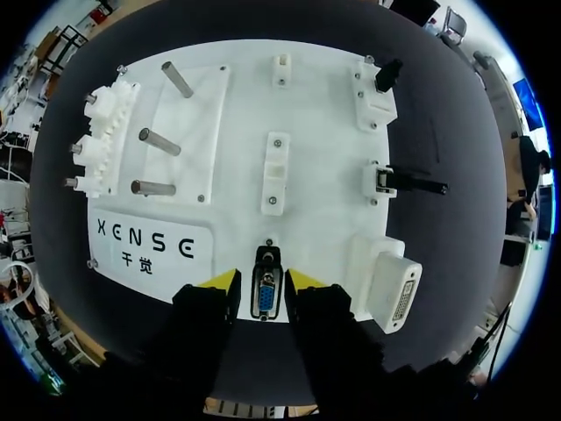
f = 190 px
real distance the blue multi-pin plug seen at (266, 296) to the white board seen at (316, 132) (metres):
0.114
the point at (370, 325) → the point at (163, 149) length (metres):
0.241
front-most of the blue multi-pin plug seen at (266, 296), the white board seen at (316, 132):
blue multi-pin plug
